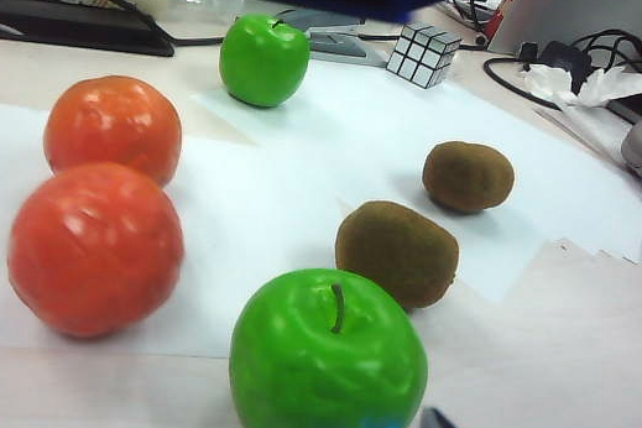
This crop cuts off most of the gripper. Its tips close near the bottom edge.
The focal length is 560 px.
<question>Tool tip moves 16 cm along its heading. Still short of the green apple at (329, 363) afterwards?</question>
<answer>no</answer>
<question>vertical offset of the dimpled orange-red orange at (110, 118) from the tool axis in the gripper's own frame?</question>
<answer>down 3.4 cm</answer>
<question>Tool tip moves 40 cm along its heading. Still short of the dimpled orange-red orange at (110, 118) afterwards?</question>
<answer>no</answer>
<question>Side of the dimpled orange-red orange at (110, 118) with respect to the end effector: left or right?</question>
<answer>left</answer>
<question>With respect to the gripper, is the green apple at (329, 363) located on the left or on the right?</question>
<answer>right</answer>
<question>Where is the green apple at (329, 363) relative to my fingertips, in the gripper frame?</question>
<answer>right 3.5 cm, down 7.5 cm and forward 8.5 cm</answer>
